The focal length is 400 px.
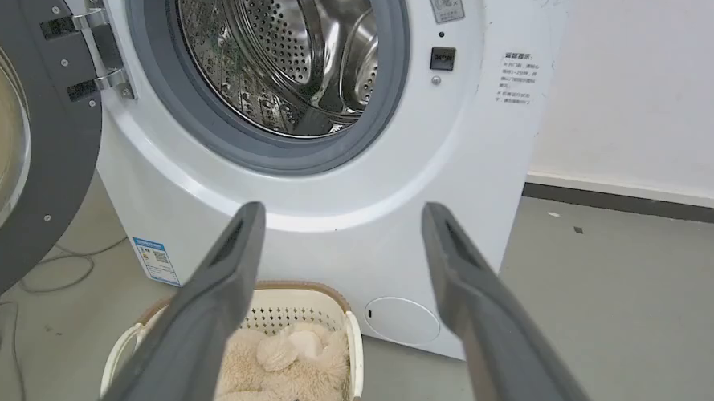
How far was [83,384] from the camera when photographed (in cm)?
60.6

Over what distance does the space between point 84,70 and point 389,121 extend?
0.370m

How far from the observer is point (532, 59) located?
33.9cm

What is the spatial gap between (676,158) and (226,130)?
0.927 meters

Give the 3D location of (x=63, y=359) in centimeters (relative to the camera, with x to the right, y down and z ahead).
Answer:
(-51.1, 27.8, 64.4)

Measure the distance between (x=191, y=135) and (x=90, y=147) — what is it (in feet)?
0.410

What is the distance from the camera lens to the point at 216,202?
0.569 metres

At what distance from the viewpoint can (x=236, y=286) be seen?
8.5 centimetres

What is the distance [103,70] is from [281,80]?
0.407m

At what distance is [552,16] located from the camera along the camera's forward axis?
1.037 feet

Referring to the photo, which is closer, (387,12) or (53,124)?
(387,12)

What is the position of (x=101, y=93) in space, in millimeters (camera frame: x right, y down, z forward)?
(-345, -144, 503)

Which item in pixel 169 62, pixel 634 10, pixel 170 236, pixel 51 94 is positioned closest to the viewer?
pixel 51 94

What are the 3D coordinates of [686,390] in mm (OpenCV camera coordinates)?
(509, 294, 611)

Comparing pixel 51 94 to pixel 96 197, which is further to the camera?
pixel 96 197

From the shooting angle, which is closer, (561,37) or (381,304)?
(561,37)

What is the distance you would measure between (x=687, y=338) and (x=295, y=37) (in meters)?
0.900

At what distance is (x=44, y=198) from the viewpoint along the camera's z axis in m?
0.448

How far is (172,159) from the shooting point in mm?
560

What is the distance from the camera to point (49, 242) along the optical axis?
46.9 cm

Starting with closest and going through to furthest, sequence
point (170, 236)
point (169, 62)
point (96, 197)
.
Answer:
point (169, 62) < point (170, 236) < point (96, 197)

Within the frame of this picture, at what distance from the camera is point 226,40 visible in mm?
755

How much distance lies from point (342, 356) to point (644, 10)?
0.810 meters
